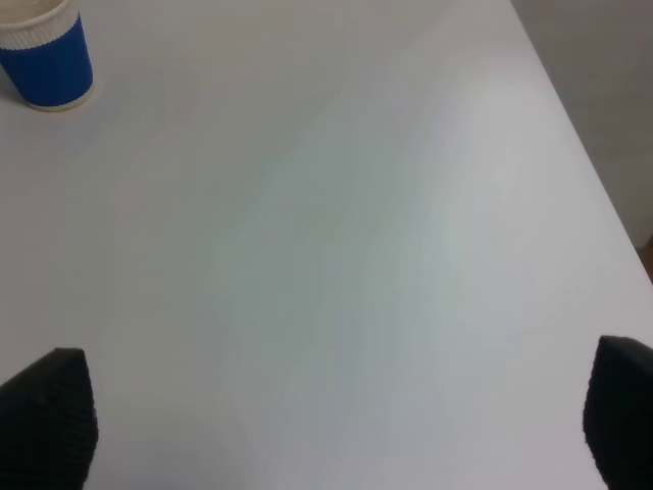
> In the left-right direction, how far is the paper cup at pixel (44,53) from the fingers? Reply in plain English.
The side offset from the fingertips to the paper cup at pixel (44,53) works out to 21.1 cm left.
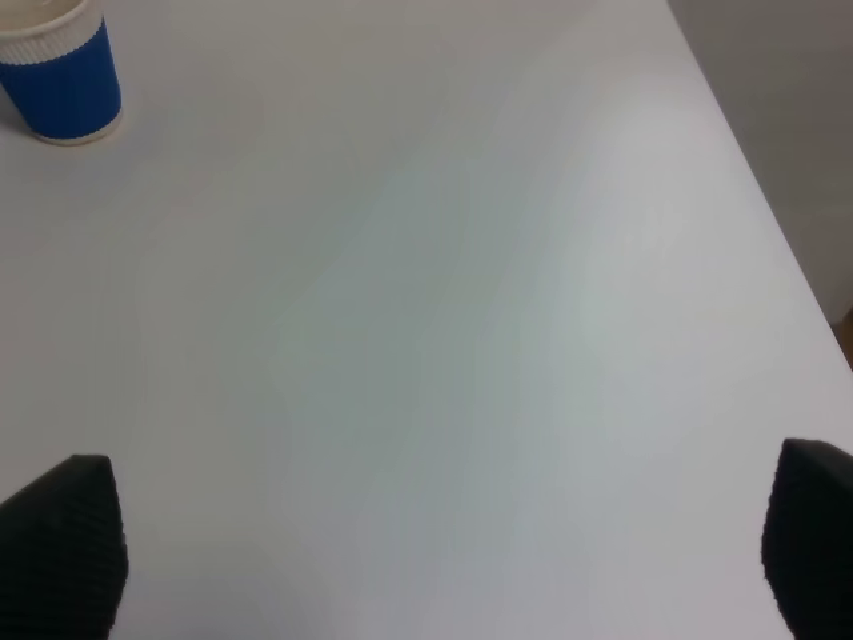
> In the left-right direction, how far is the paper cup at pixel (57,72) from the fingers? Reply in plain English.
The side offset from the fingertips to the paper cup at pixel (57,72) works out to 21.2 cm left.
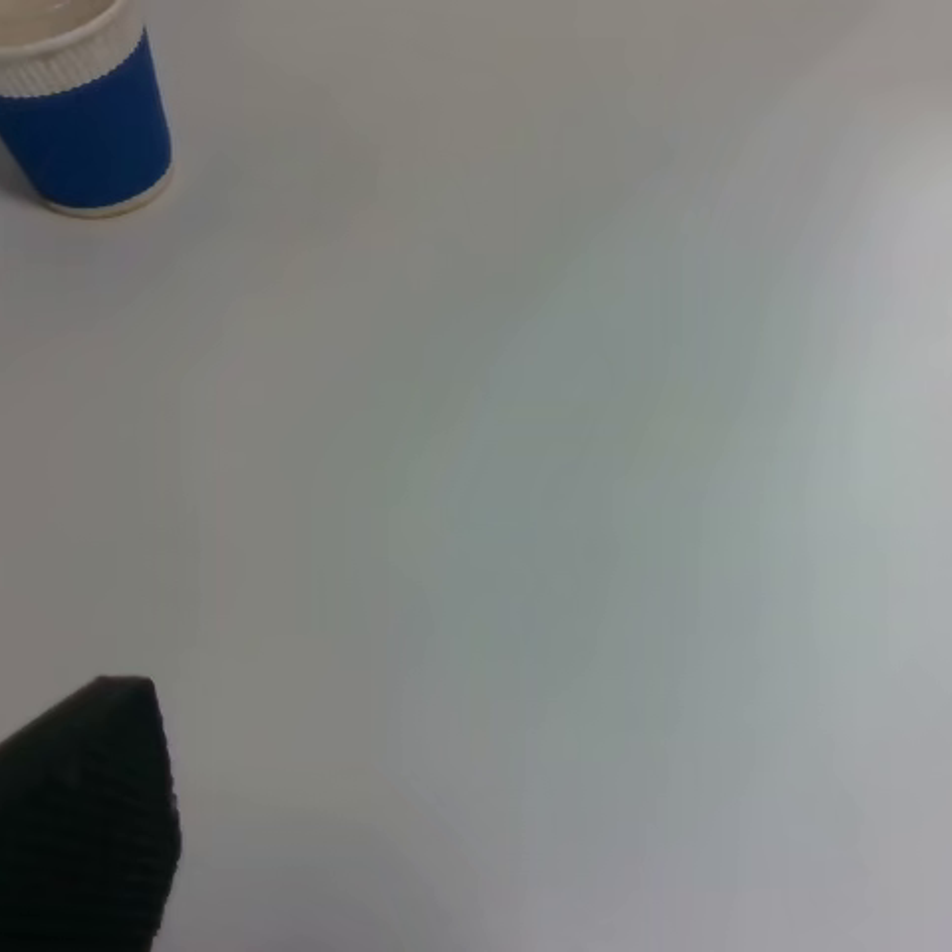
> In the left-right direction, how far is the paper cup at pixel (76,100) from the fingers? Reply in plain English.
The side offset from the fingertips to the paper cup at pixel (76,100) works out to 21.0 cm left.
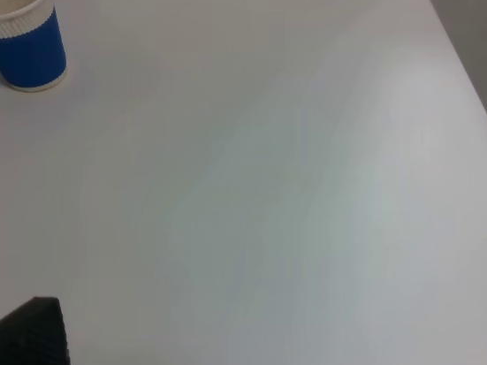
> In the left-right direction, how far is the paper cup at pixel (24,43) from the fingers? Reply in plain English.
The side offset from the fingertips to the paper cup at pixel (24,43) works out to 21.2 cm left.
